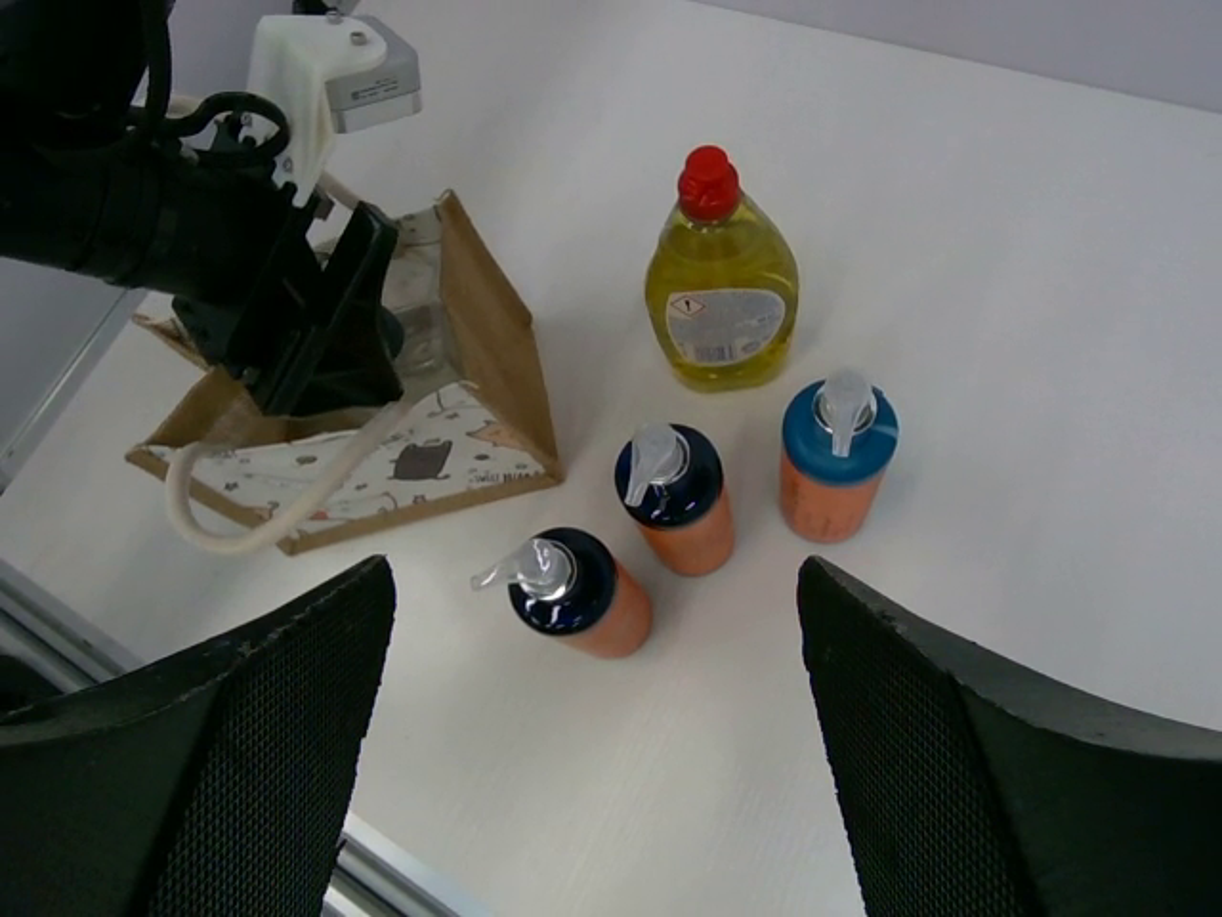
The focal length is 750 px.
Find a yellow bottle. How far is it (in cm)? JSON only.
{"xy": [722, 272], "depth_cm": 40.4}
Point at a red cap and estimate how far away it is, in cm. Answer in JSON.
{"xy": [711, 180], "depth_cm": 34.8}
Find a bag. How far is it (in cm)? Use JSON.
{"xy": [468, 440], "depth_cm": 47.4}
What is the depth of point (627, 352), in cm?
55.8
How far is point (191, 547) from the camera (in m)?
0.578
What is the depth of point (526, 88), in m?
0.668
